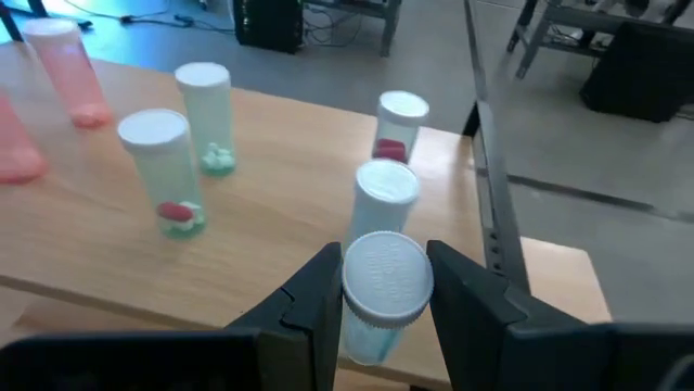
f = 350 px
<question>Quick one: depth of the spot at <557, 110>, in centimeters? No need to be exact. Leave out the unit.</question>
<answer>260</answer>
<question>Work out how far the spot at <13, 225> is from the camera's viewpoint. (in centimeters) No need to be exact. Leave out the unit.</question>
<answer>18</answer>
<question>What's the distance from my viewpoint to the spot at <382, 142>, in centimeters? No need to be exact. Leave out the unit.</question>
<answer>20</answer>
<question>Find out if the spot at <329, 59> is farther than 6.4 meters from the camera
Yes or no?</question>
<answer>No.</answer>
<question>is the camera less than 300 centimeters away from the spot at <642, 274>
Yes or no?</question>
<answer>Yes.</answer>
